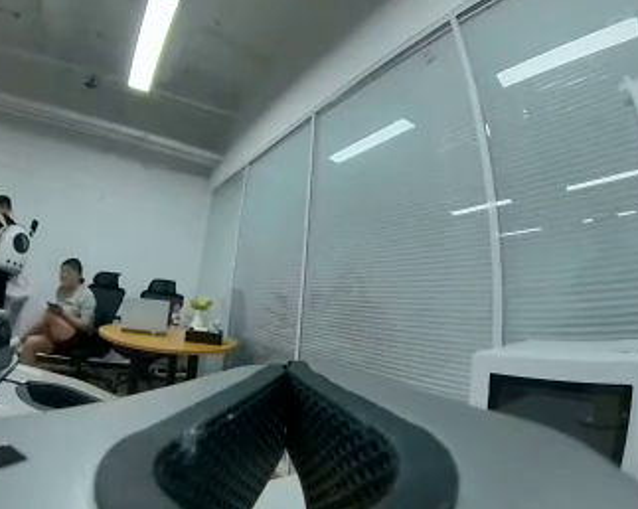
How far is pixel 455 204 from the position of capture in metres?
1.063

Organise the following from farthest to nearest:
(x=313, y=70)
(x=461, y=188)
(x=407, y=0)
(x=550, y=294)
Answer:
(x=313, y=70) > (x=407, y=0) > (x=461, y=188) > (x=550, y=294)

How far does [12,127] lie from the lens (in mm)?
2217

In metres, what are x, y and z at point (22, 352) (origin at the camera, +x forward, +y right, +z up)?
(1.455, -1.985, -0.743)

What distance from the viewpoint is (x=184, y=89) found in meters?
3.137

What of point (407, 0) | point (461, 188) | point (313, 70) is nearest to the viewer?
point (461, 188)

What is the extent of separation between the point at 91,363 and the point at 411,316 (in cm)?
300.7

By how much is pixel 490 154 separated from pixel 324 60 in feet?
5.028

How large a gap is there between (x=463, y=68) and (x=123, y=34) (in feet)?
11.137

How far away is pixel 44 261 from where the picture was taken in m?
2.433

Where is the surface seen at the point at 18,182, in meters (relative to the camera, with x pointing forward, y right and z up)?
(2.282, -3.286, 0.707)

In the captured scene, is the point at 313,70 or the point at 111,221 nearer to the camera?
the point at 313,70

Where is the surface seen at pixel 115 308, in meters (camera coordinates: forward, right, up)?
(2.490, -1.929, -0.568)

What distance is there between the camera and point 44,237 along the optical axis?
2447 mm

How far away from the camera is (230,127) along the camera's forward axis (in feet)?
11.142

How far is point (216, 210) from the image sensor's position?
10.627 ft

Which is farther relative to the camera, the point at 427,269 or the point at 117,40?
the point at 117,40

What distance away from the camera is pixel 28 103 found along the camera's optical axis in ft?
6.750

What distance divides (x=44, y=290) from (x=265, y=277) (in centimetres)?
251.6

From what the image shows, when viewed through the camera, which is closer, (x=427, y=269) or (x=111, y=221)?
(x=427, y=269)

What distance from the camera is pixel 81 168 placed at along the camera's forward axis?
272.5 cm

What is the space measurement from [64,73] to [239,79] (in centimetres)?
225.3

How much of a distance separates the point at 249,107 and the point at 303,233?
1.999 metres
